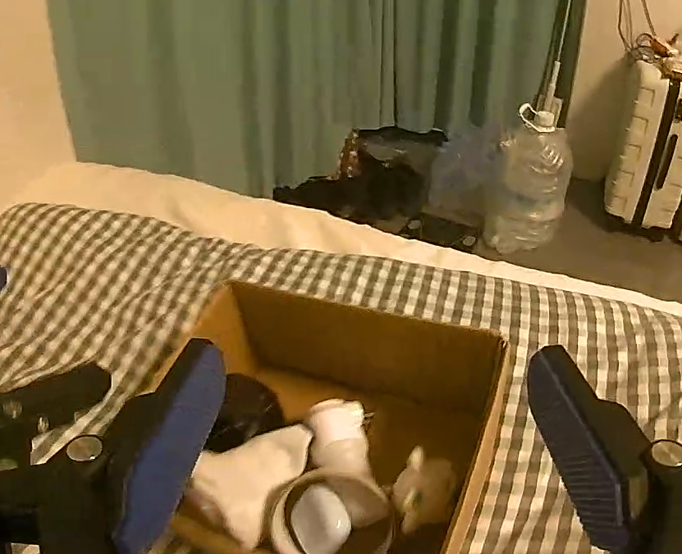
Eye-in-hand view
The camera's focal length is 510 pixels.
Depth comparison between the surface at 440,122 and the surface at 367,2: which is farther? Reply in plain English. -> The surface at 440,122, I'd say.
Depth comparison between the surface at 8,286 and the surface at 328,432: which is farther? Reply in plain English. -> The surface at 8,286, I'd say.
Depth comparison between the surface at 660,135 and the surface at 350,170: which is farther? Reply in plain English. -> The surface at 350,170, I'd say.
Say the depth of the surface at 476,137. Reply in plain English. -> Roughly 1.96 meters.
